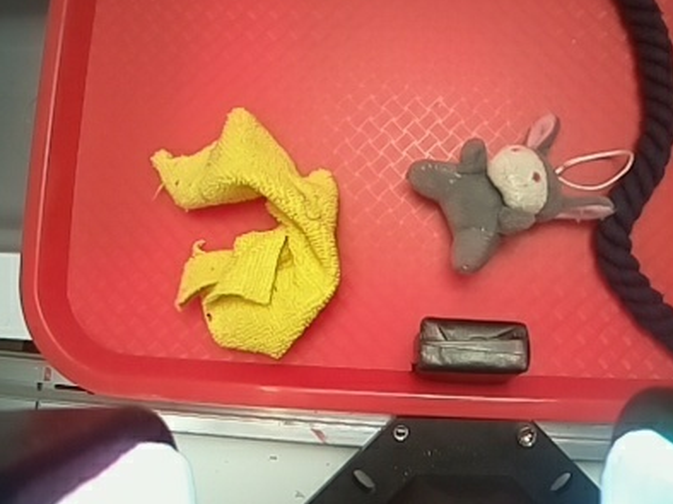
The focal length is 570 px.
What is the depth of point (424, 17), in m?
0.30
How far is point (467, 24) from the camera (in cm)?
29.6
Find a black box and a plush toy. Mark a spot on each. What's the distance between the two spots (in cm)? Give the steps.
Black box: pixel (470, 349), depth ≈ 24.4 cm
Plush toy: pixel (496, 188), depth ≈ 25.8 cm
Gap across the image ≈ 7.2 cm
Depth gap = 25.8 - 24.4 = 1.4 cm
Total distance = sqrt(gap across the image^2 + depth gap^2) = sqrt(7.2^2 + 1.4^2) = 7.3 cm
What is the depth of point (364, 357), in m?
0.28
